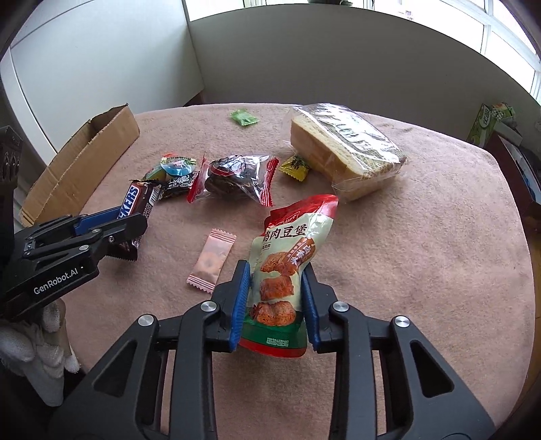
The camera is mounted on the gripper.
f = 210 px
| viewer distance to the spot at pixel (227, 75) (cm) | 66.8 |
| Euclidean the spot at pixel (115, 217)–the spot at pixel (302, 204) (cm) | 16.8 |
| camera-to-spot at pixel (302, 204) distance (cm) | 13.0 |
| est. distance the spot at pixel (189, 302) to the spot at pixel (229, 75) (cm) | 80.7 |
| proximity winner the spot at pixel (221, 95) vs the spot at pixel (189, 302) | spot at pixel (189, 302) |
| distance camera to the spot at pixel (115, 217) (cm) | 15.5 |
| the spot at pixel (229, 75) camera distance (cm) | 66.7 |
